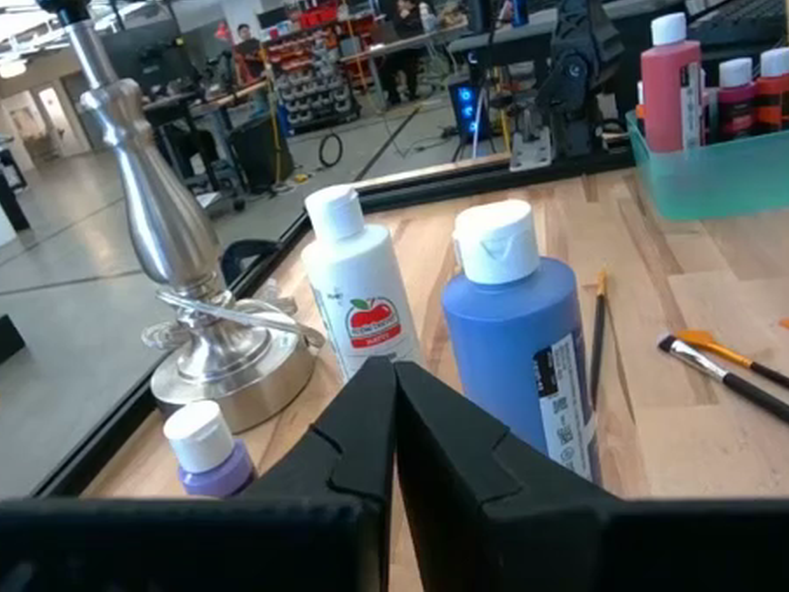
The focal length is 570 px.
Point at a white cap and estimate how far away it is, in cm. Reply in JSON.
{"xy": [493, 235], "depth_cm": 20.8}
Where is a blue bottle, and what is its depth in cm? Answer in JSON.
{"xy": [507, 298], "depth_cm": 21.1}
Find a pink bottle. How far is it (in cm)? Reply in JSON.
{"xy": [671, 60], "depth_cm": 51.1}
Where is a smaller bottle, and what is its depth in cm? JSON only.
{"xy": [215, 460], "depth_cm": 30.7}
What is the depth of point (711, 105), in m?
0.545
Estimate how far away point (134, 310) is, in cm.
259.8
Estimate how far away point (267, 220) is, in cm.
321.1
